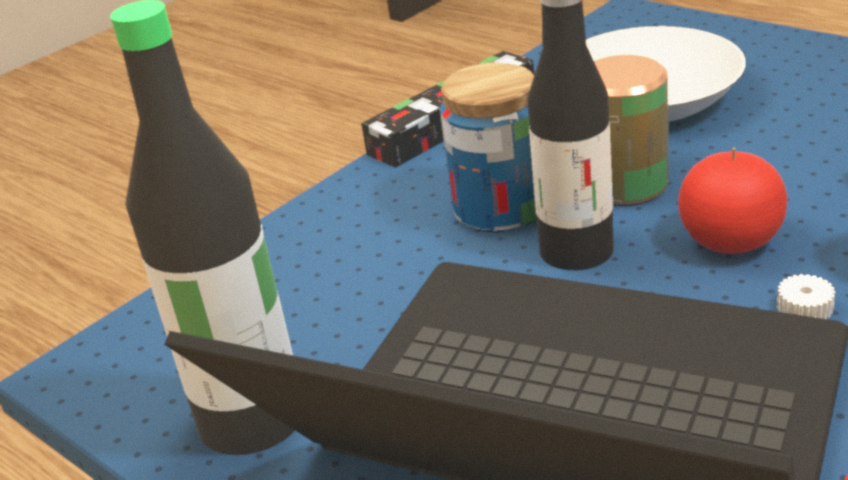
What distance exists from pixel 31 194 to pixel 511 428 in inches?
91.21

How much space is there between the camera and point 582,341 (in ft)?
2.548

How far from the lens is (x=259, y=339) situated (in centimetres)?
70.1

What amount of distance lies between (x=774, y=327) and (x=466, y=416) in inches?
13.07

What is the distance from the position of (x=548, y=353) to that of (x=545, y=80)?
0.196 metres

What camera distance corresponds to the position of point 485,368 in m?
0.764

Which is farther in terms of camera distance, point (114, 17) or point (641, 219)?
point (641, 219)

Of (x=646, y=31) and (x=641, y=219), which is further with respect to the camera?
(x=646, y=31)

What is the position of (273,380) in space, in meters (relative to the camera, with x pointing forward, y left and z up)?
(0.574, 0.078, -0.073)

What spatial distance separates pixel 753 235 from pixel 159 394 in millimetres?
455

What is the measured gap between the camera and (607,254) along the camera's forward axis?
873 mm

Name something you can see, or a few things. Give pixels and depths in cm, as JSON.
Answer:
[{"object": "bottle", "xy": [197, 233], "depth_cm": 64.5}, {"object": "can", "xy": [637, 127], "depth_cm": 89.4}]

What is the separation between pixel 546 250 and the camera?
0.875 metres

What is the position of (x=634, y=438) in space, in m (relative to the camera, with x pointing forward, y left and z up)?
(0.469, -0.090, -0.085)

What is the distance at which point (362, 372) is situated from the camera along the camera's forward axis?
0.525 metres

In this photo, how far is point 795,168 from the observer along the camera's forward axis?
0.955 meters

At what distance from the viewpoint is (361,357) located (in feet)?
2.664

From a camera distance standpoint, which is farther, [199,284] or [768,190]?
[768,190]
